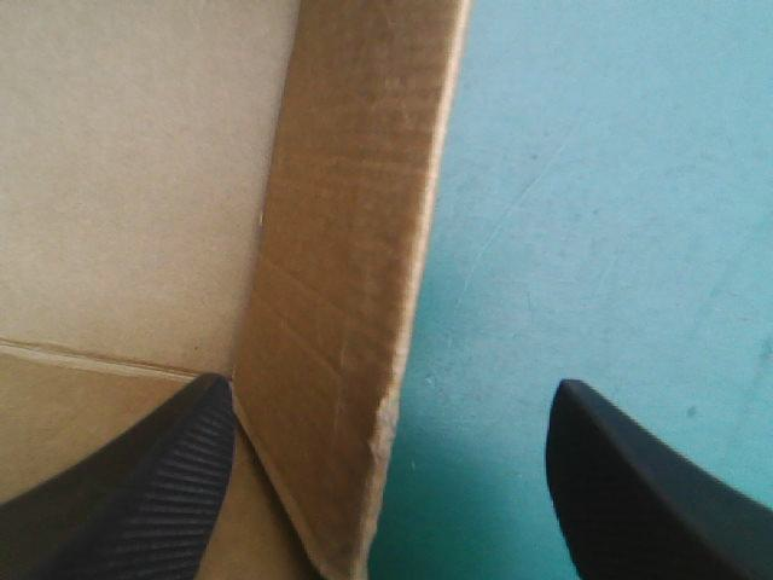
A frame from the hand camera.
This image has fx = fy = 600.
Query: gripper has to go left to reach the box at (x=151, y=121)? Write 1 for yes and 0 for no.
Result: 1
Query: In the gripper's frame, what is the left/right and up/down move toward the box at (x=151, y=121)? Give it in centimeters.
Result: You'd move 8.1 centimeters left and 4.6 centimeters up.
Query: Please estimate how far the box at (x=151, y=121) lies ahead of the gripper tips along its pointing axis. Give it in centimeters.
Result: About 10.5 centimeters along the axis.
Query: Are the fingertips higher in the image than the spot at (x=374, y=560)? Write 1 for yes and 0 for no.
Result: 1.
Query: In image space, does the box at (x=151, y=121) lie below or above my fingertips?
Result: The box at (x=151, y=121) appears above the fingertips in the 2D image.
